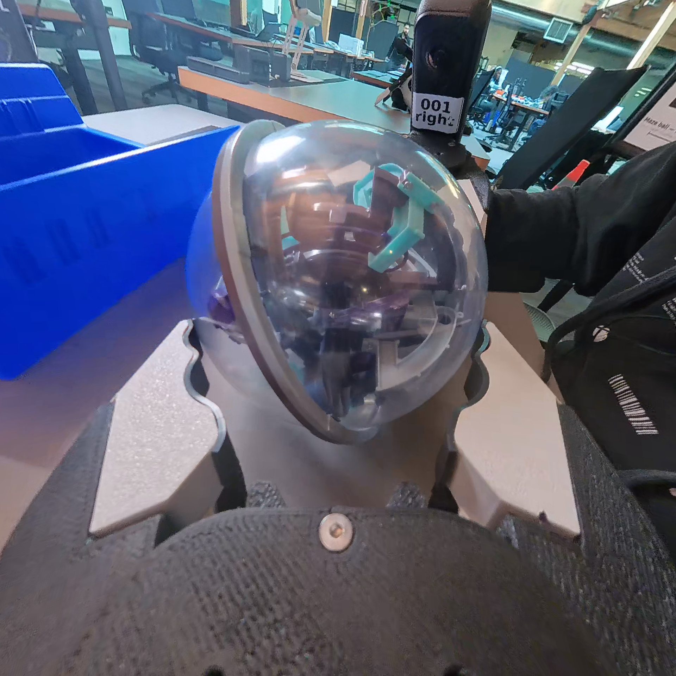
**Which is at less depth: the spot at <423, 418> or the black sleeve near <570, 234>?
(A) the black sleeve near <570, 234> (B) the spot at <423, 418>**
B

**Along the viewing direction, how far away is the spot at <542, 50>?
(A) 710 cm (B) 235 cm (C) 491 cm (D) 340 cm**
C

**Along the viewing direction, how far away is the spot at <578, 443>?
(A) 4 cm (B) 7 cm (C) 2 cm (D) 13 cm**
B

